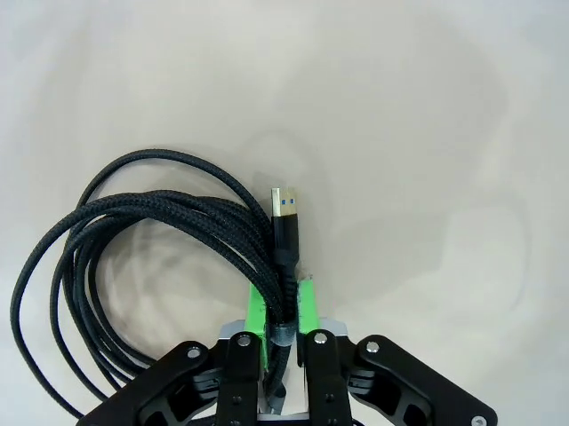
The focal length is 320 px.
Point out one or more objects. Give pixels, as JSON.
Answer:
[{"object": "coiled black braided cable", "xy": [143, 240]}]

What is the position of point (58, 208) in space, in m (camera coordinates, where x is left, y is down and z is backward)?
(0.126, -0.006, -0.149)

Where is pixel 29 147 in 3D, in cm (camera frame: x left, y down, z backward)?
(14.6, -4.1, -14.2)

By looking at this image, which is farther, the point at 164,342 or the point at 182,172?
the point at 164,342

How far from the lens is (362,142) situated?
14.3 cm

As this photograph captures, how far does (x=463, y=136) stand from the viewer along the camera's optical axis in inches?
5.60

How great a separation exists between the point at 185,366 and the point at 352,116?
0.404 feet

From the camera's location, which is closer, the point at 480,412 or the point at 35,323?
the point at 480,412

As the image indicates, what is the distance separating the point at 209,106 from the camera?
14.0cm

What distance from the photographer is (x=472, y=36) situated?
13.0 cm

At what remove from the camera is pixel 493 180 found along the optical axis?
0.15 meters

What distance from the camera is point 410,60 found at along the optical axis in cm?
13.5

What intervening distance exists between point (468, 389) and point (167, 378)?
203 mm

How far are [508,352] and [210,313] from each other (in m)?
0.20

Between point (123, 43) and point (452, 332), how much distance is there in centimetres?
24.2

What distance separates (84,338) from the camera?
151mm

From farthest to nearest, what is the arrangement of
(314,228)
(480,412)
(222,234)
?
(314,228), (222,234), (480,412)

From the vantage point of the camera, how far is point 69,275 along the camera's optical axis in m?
0.15
